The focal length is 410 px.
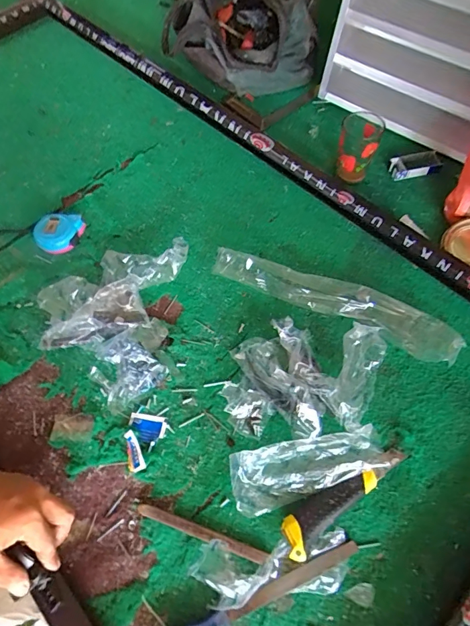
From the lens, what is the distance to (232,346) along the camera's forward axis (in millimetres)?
571

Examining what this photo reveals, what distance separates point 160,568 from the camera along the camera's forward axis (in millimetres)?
448

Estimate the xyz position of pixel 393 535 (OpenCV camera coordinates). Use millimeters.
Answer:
(176, 247, 456)

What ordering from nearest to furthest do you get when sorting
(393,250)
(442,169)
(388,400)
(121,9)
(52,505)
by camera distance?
(52,505), (388,400), (393,250), (442,169), (121,9)

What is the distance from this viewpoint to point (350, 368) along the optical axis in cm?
51.3

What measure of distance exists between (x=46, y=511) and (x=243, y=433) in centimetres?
23.1

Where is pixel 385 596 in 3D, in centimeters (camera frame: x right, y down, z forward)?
(15.7, 29.7, 42.7)

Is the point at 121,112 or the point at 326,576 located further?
the point at 121,112

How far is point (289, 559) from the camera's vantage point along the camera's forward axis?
0.445 meters

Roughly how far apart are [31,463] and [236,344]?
0.300 metres

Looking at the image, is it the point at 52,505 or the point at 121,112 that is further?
the point at 121,112

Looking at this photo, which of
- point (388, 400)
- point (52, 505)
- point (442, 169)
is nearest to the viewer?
point (52, 505)

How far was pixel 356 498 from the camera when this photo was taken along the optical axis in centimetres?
46.0

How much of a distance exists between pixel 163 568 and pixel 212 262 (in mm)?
411

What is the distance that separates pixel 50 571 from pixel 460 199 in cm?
73.3

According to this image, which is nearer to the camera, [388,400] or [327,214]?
[388,400]

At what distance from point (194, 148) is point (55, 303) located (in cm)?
38.2

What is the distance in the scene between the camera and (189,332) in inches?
23.03

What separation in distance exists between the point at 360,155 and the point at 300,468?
1.576 ft

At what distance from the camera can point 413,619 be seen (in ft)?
1.365

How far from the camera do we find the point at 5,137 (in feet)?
2.636

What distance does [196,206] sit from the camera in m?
0.701

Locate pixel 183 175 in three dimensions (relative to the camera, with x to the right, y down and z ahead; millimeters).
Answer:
(-91, -243, 733)
